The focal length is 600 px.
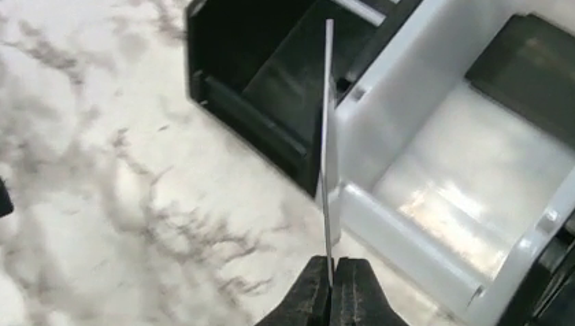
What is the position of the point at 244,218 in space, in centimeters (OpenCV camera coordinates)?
(-2.7, 3.6, 39.2)

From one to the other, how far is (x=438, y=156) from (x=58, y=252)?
28.0 cm

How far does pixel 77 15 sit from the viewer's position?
0.517 m

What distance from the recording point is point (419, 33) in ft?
0.963

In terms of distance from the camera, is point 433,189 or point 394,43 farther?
point 433,189

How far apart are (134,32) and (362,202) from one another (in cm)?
26.3

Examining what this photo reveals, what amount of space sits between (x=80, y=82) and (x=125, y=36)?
51mm

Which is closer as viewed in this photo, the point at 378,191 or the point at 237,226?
the point at 378,191

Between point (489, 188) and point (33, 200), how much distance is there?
13.25 inches

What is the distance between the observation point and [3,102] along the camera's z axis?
52.0 centimetres

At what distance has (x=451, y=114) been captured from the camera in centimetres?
35.5

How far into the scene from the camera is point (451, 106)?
357 millimetres

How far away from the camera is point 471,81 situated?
13.86 inches

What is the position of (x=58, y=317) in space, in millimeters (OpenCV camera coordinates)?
(-157, 107, 429)

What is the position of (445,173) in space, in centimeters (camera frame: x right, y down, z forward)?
(9.4, 0.6, 34.5)

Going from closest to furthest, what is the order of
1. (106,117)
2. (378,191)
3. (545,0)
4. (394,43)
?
(394,43) → (545,0) → (378,191) → (106,117)

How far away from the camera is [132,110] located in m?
0.461

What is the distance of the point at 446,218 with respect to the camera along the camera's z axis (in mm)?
336

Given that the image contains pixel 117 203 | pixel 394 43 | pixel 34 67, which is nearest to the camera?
pixel 394 43

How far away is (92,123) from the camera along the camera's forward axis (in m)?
0.473

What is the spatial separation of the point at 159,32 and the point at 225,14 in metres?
0.120

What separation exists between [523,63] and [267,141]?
0.520 ft
